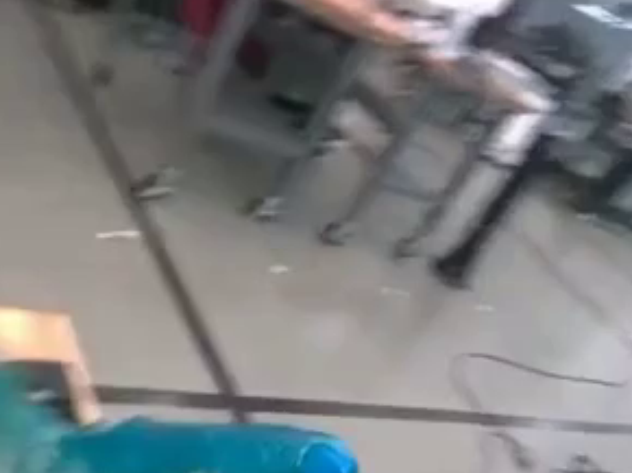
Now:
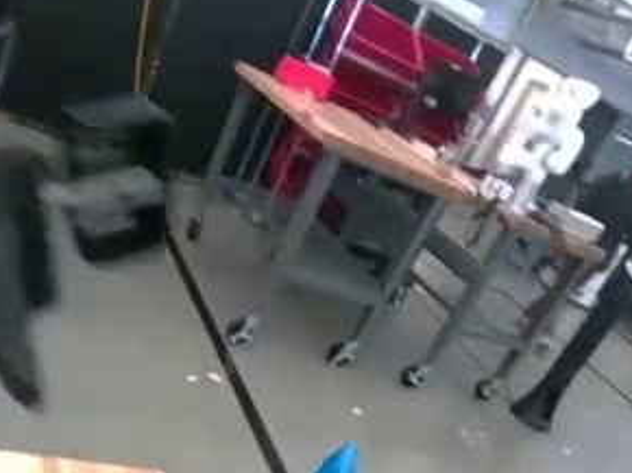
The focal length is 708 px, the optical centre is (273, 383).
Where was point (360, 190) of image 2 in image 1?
[284, 31]
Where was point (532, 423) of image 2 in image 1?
[452, 282]
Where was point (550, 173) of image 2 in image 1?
[481, 17]
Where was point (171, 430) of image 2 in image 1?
[84, 289]
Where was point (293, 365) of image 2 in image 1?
[211, 221]
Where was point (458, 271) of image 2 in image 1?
[382, 123]
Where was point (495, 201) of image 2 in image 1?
[424, 47]
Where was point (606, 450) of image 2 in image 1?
[519, 308]
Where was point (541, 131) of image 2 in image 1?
out of view
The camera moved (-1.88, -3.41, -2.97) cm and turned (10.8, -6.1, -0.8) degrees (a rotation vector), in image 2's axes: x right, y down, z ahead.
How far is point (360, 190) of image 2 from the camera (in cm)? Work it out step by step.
Same point in image 1: (284, 31)
Lens distortion: small
Without the rotation = (284, 31) rotated by (-10.8, 6.1, 0.8) degrees = (360, 184)
Parallax in y = 184 - 190 = -6 px, too small to triangulate
Estimated depth ≈ 357.8 cm
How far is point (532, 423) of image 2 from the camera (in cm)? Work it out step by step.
Same point in image 1: (452, 282)
Lens distortion: small
Without the rotation = (452, 282) rotated by (-10.8, 6.1, 0.8) degrees = (533, 418)
Parallax in y = 418 - 423 = -5 px, too small to triangulate
Estimated depth ≈ 392.1 cm
